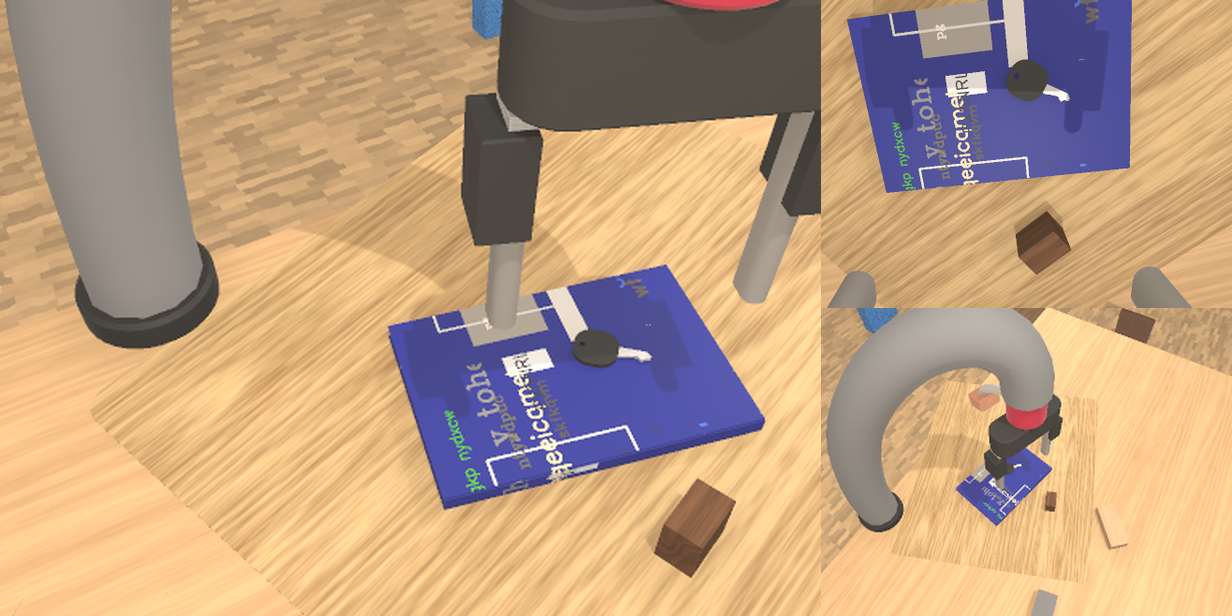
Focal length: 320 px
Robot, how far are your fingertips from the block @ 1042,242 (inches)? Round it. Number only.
5

